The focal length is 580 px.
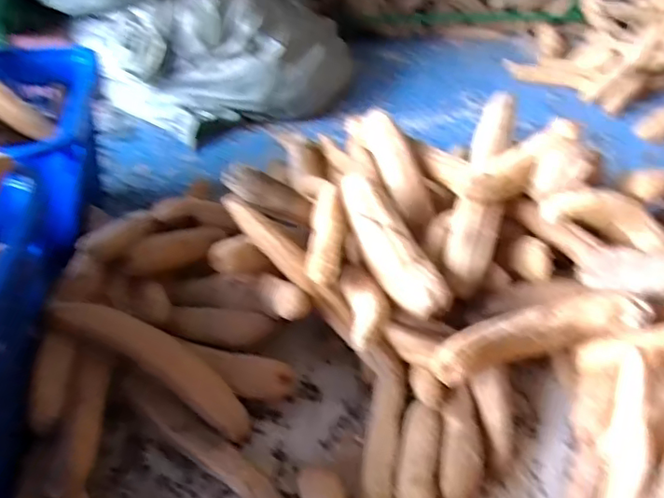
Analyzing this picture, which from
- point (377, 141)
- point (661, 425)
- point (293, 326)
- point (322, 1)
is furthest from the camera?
point (322, 1)

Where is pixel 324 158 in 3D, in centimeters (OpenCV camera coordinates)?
(-2.2, -25.1, 160.0)

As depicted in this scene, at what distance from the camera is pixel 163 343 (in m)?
1.03

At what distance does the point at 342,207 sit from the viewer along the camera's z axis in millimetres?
1151

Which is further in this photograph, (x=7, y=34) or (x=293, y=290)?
(x=7, y=34)

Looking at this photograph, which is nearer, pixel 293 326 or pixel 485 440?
pixel 485 440

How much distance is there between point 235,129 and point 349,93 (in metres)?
0.66

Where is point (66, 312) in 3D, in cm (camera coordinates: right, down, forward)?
(-46.6, 11.2, 102.1)

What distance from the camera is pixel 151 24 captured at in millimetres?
1867

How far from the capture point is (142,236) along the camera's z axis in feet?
4.07

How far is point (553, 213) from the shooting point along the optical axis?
1067 millimetres

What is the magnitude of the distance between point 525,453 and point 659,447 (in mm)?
240

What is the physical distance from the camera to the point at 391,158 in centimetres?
135.2

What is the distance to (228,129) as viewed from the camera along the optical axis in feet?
6.60

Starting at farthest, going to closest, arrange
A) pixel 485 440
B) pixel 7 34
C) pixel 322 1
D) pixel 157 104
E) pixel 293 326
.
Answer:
pixel 322 1, pixel 157 104, pixel 7 34, pixel 293 326, pixel 485 440

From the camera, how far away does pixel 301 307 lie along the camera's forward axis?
3.313ft

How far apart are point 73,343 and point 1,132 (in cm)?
62.5

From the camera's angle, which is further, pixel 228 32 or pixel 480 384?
pixel 228 32

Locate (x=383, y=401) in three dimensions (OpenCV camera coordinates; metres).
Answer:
(0.093, 0.273, 1.035)

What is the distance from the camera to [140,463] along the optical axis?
1004 mm

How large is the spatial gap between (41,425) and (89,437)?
0.252 ft

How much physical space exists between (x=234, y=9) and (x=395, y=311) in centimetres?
138.4

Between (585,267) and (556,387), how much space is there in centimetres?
25.9
